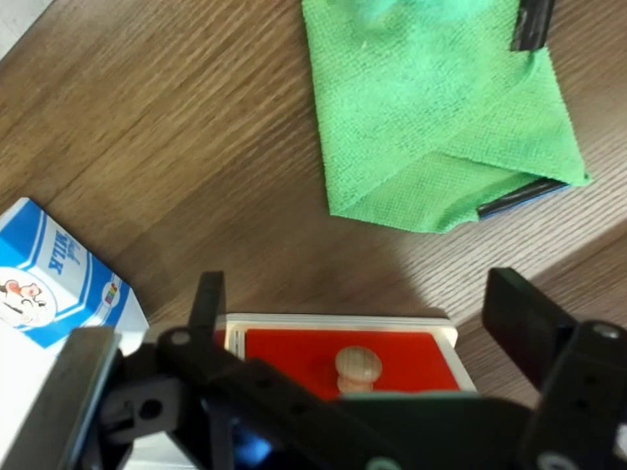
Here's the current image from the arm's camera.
From where this photo was taken, how far away is the point at x=166, y=377? Roughly is fine. -> 4 inches.
Please verify whether the lens is less than 20 inches from the point at x=456, y=369. -> Yep
How far is the point at x=21, y=373 from me, looking through this camera? Roughly is fine. -> Depth: 48 inches.
The point at x=21, y=373 is how far from the point at x=445, y=266? Roughly is fine. -> That's roughly 51 inches.
